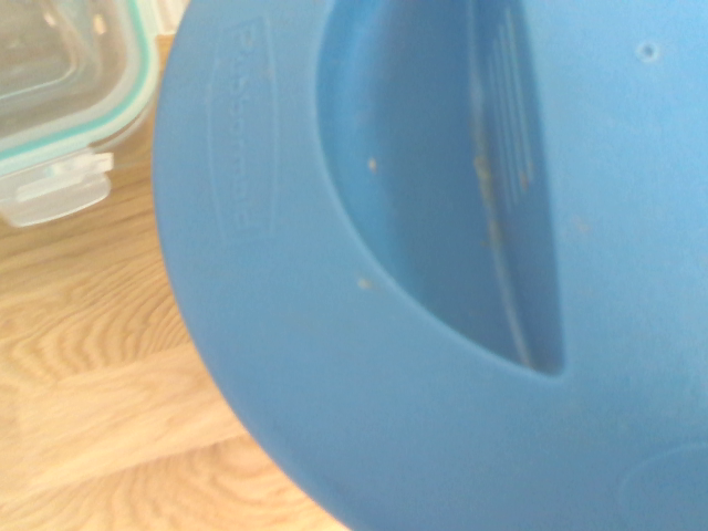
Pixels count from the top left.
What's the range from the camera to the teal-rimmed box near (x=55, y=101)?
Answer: The camera is 295 millimetres from the teal-rimmed box near (x=55, y=101).
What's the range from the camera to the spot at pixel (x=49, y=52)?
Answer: The camera is 305 millimetres from the spot at pixel (x=49, y=52).
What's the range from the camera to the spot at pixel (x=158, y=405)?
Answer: The camera is 329 millimetres from the spot at pixel (x=158, y=405).
